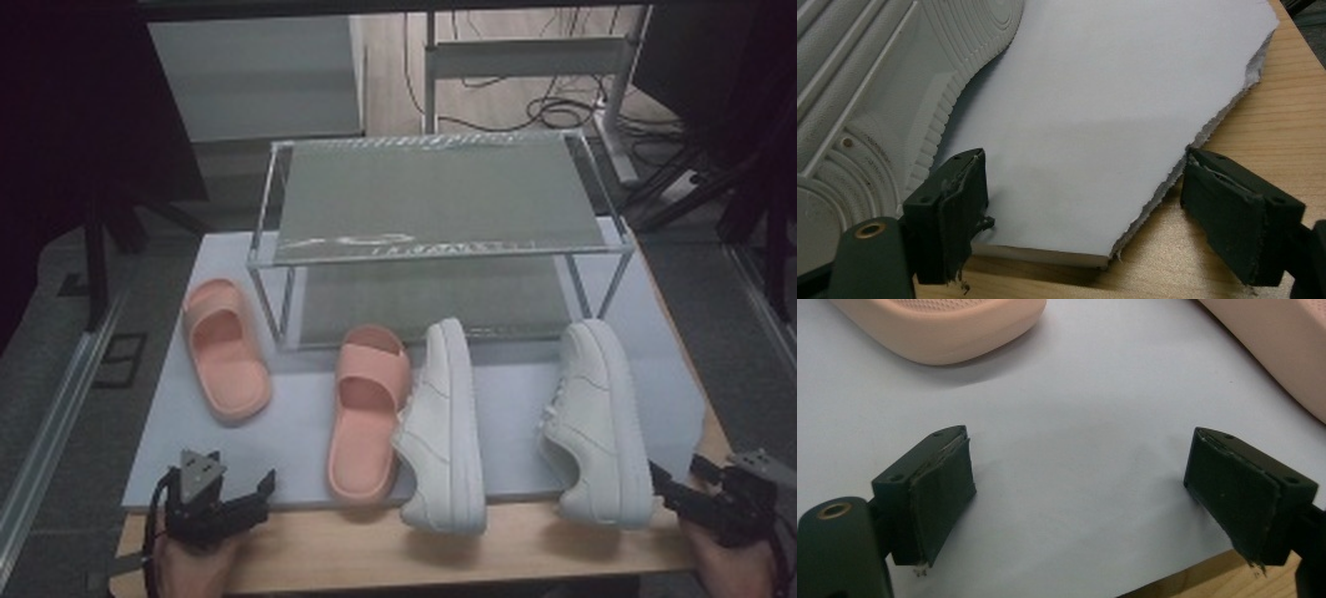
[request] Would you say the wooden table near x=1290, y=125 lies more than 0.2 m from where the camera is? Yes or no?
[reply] No.
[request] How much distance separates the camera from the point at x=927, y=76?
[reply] The point at x=927, y=76 sits about 0.118 m away.
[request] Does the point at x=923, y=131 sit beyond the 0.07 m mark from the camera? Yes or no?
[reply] Yes.
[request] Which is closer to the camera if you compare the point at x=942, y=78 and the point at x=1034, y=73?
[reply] It's the point at x=942, y=78.
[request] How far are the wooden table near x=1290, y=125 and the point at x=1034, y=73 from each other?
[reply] Close to 0.122 m.
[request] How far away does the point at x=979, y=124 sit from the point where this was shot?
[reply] Around 0.142 m.
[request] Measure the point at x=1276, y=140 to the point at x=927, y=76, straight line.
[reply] About 0.150 m apart.
